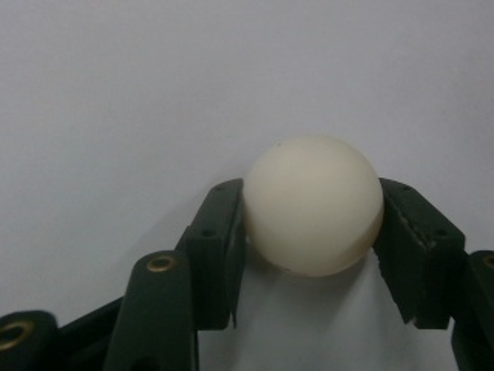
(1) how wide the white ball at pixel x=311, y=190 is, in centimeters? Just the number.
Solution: 3.3
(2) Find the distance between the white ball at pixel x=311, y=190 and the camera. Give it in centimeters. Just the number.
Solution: 6.9
